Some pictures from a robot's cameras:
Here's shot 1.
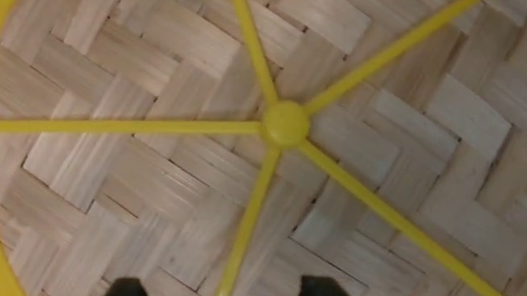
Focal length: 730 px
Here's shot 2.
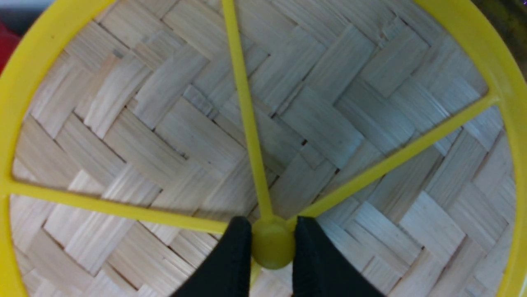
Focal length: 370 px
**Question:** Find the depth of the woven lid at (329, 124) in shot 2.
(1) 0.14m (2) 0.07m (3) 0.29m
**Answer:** 1

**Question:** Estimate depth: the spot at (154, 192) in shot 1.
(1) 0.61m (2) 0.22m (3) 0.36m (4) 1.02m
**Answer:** 2

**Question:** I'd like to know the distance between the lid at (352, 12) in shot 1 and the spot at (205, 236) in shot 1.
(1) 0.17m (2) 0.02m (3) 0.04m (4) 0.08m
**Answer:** 4

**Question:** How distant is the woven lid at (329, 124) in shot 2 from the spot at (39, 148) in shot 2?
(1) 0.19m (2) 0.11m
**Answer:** 2

